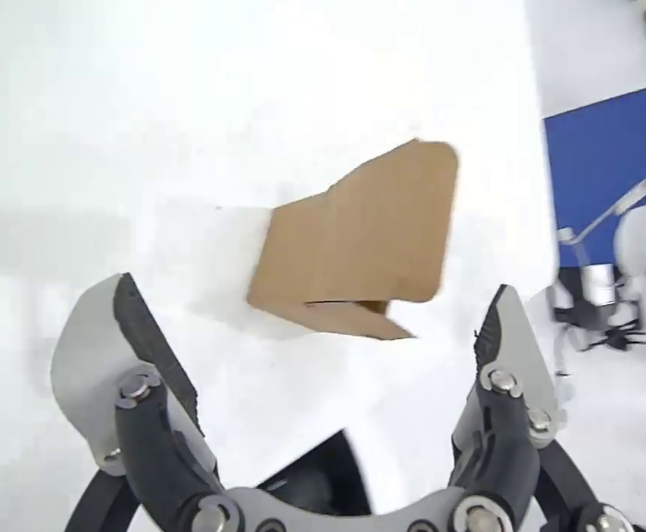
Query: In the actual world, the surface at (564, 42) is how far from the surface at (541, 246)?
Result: Straight line: 324.5cm.
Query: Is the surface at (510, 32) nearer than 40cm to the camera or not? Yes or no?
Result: No
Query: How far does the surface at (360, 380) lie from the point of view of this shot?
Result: 34.9cm from the camera.
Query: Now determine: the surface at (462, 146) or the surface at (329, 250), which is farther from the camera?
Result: The surface at (462, 146) is deeper.
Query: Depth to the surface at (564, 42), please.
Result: Estimated at 284.5cm.
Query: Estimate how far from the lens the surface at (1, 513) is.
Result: It's roughly 17.3cm from the lens.
